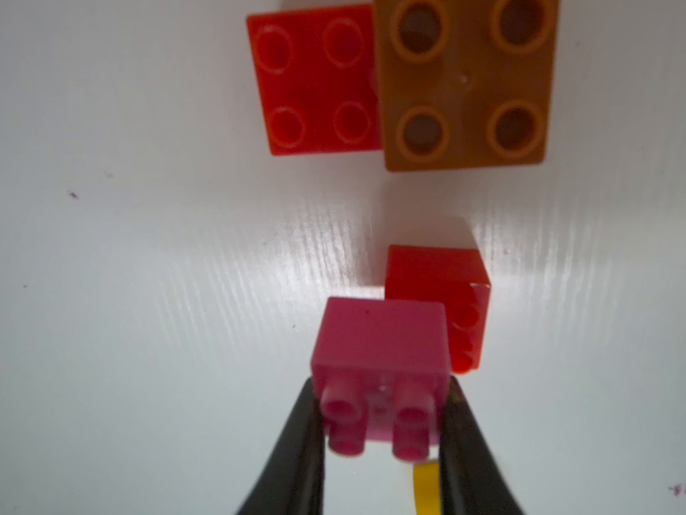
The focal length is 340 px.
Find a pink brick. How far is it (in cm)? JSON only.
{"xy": [380, 353], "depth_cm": 7.9}
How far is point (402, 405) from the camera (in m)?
0.07
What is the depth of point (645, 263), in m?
0.11
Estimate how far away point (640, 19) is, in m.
0.09
